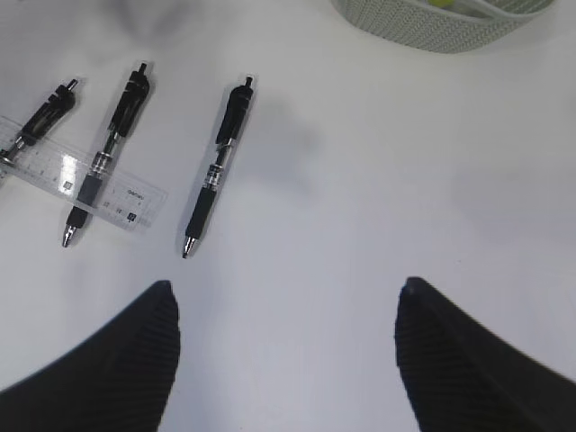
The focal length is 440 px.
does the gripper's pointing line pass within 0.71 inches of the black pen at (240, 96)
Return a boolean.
False
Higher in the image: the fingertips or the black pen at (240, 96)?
The black pen at (240, 96)
